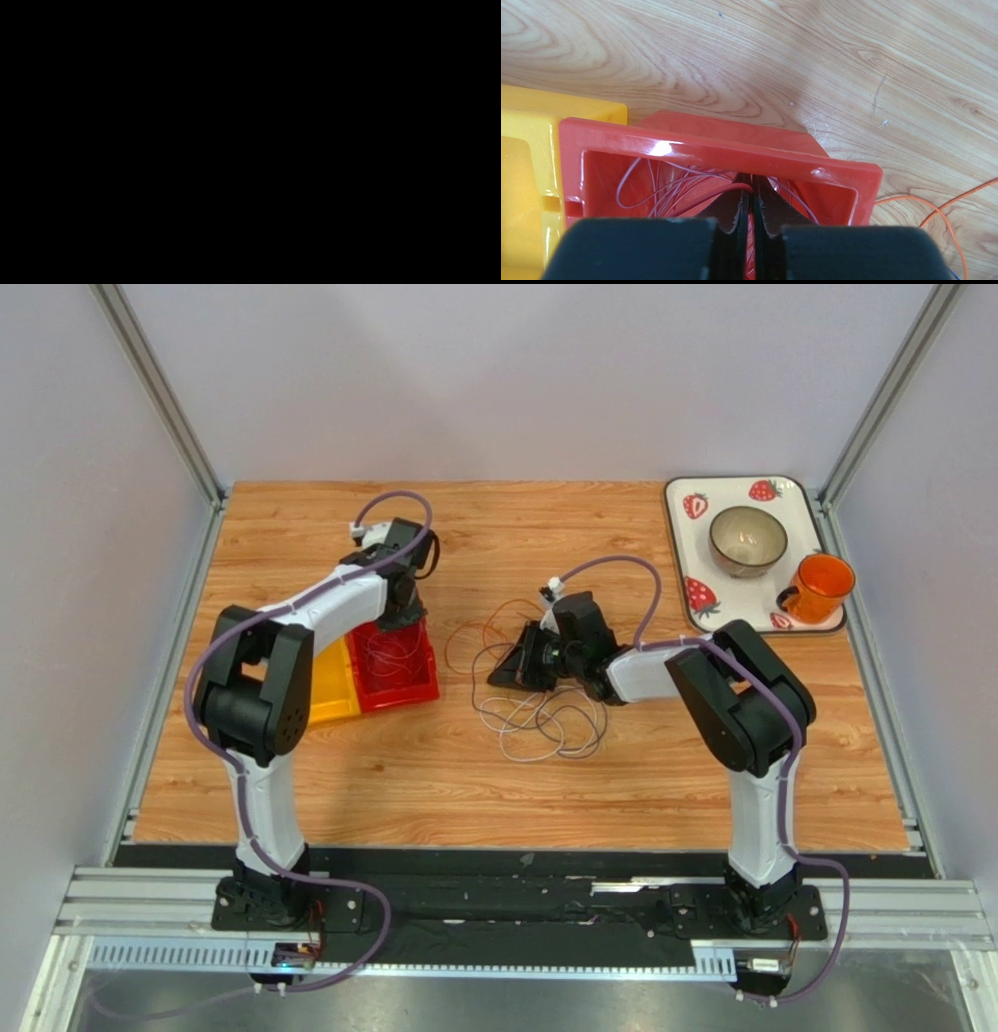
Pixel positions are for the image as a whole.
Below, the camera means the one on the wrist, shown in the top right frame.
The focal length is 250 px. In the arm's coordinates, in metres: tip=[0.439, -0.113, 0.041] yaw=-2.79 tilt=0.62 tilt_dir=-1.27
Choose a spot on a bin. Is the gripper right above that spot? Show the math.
Bin: at (705, 146)
Where the gripper would land: (750, 159)
Offset right in the image ≈ -0.019 m
Offset up in the image ≈ 0.029 m
Image right, in the arm's axes = (cos(yaw), sin(yaw)) = (cos(-2.79), sin(-2.79)) = (-0.939, -0.344)
Image up, in the arm's axes = (-sin(yaw), cos(yaw)) = (0.344, -0.939)
Move = offset right × image right + offset up × image up = -0.019 × (-0.939, -0.344) + 0.029 × (0.344, -0.939) = (0.028, -0.021) m
Goal = tip + move = (0.439, -0.113) + (0.028, -0.021) = (0.467, -0.134) m
Length of the move = √(0.028² + (-0.021)²) = 0.035 m
Lined up (within 0.02 m)? 0.035 ≥ 0.02, so no
